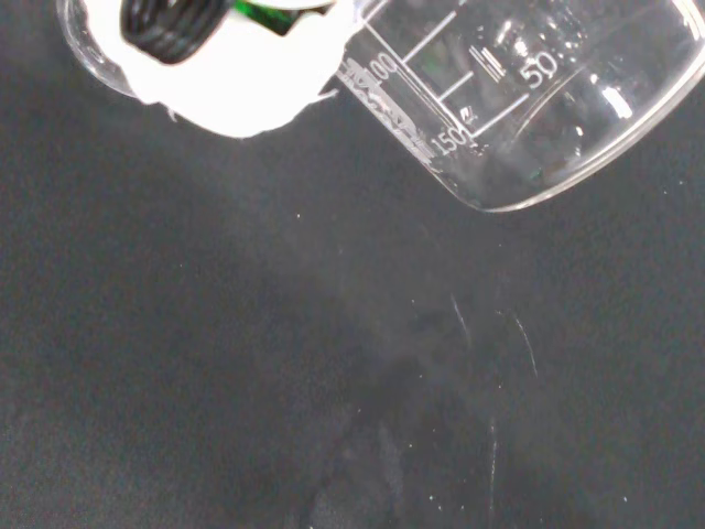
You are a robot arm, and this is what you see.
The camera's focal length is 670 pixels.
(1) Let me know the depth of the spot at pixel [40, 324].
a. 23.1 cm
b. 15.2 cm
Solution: a
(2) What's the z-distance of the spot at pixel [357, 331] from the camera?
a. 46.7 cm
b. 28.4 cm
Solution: b
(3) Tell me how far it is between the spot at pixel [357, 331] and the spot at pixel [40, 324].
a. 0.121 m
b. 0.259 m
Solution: a
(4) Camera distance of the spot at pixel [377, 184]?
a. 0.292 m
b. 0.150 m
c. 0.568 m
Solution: a
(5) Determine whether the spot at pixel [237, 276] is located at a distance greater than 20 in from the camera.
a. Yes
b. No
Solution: b
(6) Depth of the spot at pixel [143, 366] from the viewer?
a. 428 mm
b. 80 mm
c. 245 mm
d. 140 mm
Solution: c
